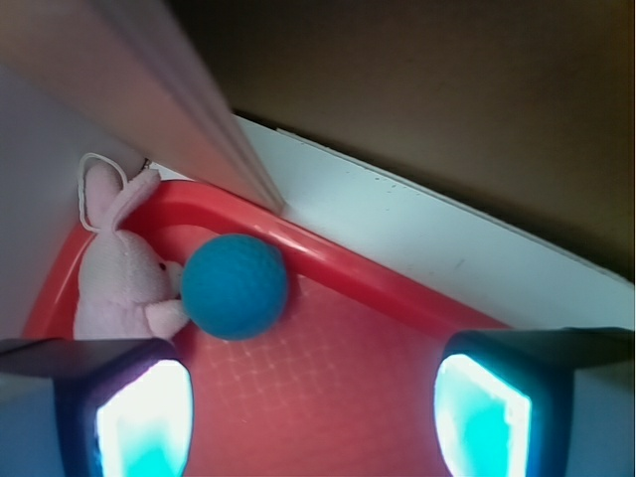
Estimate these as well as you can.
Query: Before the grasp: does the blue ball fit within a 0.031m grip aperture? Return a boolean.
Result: False
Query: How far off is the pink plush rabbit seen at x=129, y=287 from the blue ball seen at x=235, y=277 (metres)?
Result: About 0.043m
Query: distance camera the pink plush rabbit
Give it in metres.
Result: About 0.126m
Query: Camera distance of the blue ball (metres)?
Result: About 0.124m
